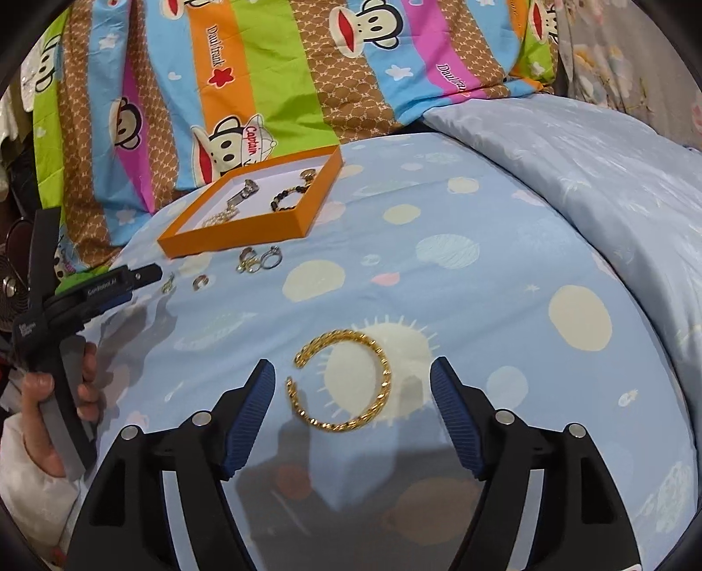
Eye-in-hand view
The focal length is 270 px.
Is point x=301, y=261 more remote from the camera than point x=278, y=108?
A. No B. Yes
A
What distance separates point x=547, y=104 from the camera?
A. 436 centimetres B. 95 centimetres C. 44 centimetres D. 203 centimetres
C
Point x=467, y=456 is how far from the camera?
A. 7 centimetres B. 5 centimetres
A
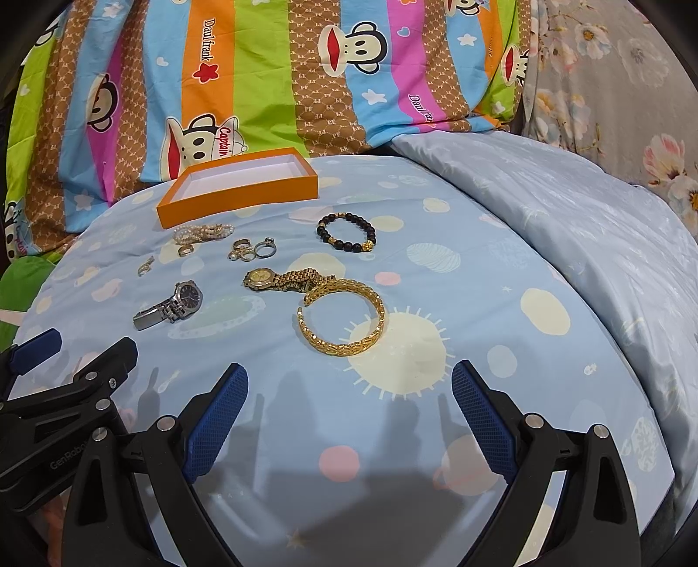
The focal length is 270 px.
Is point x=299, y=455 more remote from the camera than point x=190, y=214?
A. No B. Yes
A
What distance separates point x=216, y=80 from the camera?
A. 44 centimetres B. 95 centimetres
A
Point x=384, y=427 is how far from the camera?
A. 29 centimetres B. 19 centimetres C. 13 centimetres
C
